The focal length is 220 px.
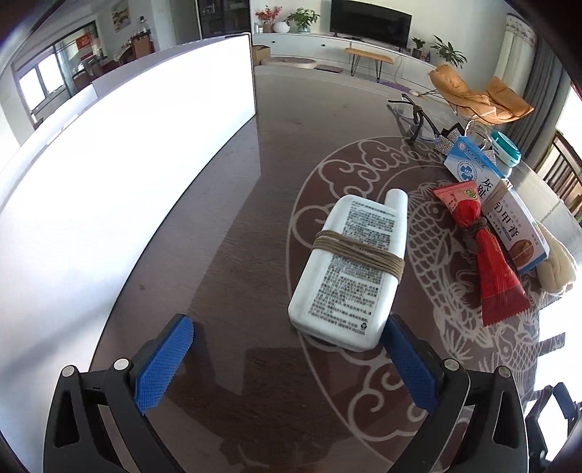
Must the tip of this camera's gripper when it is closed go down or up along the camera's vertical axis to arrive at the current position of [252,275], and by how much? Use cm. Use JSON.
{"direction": "up", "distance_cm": 2.2}

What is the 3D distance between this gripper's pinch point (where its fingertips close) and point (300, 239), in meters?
0.045

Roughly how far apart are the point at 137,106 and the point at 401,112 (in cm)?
31.8

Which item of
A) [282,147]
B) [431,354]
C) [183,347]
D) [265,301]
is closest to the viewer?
[431,354]

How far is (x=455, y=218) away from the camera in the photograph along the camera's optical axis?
0.458 ft

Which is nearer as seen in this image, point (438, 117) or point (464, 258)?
point (464, 258)

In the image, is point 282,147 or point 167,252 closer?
point 167,252

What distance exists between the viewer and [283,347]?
0.354 ft

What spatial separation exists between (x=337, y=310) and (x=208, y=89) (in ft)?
0.584

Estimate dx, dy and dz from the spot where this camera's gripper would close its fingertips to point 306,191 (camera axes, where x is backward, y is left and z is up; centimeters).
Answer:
(-2.8, -1.6, 8.0)

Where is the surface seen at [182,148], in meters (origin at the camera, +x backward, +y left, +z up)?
(-0.138, 0.074, 0.076)

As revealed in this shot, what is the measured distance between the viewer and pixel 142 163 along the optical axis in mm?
108

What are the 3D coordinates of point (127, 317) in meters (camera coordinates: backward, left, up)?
(-0.113, 0.100, -0.041)

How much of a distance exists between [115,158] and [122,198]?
25 millimetres

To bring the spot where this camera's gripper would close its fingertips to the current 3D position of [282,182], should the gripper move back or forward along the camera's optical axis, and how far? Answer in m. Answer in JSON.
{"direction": "forward", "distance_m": 0.033}

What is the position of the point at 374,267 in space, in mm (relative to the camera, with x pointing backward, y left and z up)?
(-106, -45, -7)

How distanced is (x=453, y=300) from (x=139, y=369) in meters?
0.175

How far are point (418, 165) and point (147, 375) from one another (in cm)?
25.5

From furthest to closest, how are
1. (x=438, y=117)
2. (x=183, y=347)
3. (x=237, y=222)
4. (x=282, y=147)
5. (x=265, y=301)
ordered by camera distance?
(x=438, y=117) > (x=282, y=147) > (x=237, y=222) > (x=265, y=301) > (x=183, y=347)

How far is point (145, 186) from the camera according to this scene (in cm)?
11.7

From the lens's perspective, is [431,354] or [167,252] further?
[167,252]

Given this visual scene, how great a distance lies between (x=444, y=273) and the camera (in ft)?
0.412

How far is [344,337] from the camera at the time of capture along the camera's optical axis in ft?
0.315

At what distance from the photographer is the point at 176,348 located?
89 mm

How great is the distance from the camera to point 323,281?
0.350 feet

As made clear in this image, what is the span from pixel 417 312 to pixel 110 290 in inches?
7.46

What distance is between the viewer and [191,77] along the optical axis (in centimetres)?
10.9
